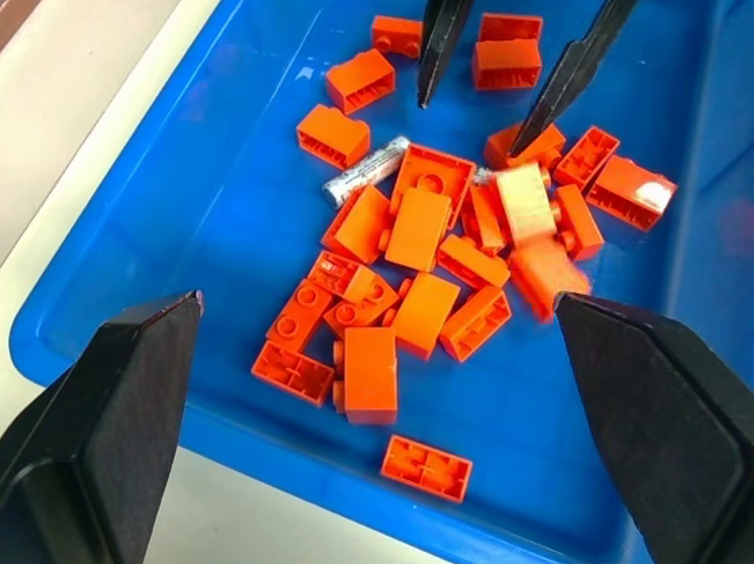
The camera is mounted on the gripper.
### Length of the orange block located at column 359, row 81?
3.3 centimeters.

